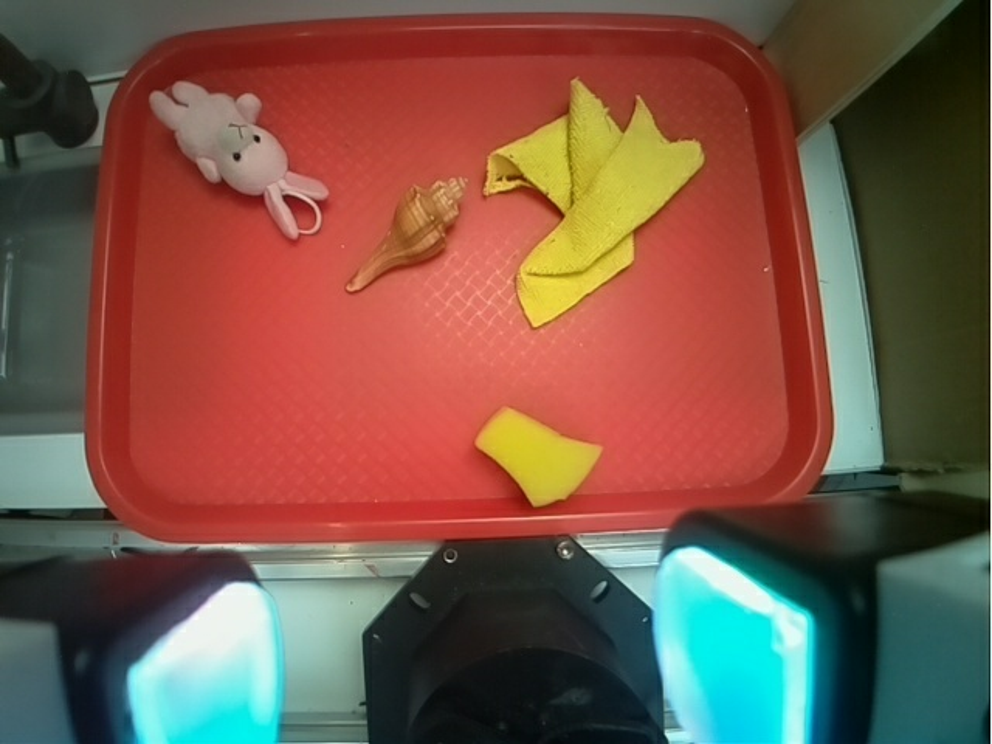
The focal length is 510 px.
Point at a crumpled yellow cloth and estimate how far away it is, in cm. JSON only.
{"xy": [597, 196], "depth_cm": 26.5}
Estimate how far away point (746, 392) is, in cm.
28.1
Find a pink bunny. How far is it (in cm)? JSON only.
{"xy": [231, 149], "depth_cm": 25.9}
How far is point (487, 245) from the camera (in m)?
0.285
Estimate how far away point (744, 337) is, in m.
0.284
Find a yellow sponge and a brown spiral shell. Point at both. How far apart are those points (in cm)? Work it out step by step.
Yellow sponge: at (535, 453), depth: about 25.4 cm
Brown spiral shell: at (409, 234), depth: about 26.3 cm
Offset in the image plane: about 12.8 cm
Depth offset = 26.3 - 25.4 = 0.9 cm
Total distance = sqrt(offset in the image plane^2 + depth offset^2) = sqrt(12.8^2 + 0.9^2) = 12.8 cm
